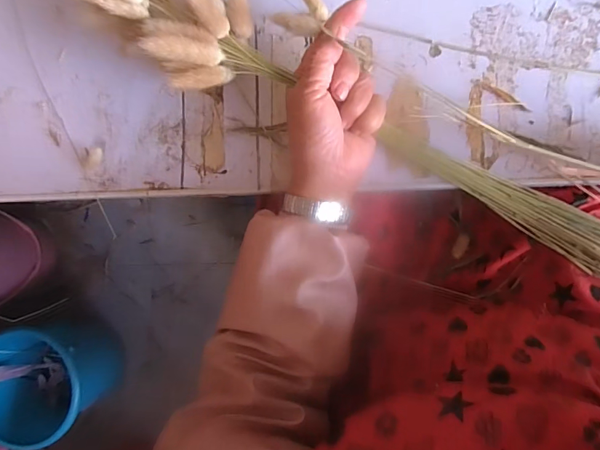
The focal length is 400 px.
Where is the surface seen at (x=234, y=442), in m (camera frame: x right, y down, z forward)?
(-0.042, 0.140, 0.253)

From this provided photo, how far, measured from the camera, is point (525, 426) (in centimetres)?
19.8

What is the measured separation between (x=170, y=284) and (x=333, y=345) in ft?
2.230

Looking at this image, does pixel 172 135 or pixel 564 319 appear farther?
pixel 172 135

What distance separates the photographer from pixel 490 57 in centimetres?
34.3

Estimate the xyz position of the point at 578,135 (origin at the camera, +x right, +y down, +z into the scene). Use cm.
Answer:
(23.4, -7.5, 32.9)

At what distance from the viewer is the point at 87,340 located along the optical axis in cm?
88.0

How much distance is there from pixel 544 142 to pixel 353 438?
284mm

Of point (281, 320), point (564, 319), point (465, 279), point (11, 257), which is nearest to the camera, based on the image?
point (281, 320)

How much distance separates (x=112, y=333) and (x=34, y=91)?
2.171ft

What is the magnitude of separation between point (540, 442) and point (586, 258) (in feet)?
0.665

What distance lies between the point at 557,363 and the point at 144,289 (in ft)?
2.684

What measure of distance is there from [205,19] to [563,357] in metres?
0.357

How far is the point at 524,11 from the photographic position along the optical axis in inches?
13.40

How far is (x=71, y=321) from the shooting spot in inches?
33.94

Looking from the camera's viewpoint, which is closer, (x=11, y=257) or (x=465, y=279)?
(x=465, y=279)

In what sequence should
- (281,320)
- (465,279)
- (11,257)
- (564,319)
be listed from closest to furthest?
(281,320) < (564,319) < (465,279) < (11,257)

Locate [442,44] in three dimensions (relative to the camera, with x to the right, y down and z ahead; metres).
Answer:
(0.124, -0.158, 0.347)

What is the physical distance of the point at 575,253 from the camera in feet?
1.090

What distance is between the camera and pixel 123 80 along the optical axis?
392 millimetres

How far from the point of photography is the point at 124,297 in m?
0.900

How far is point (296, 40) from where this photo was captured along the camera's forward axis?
365mm

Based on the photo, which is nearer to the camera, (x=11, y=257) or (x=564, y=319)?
(x=564, y=319)
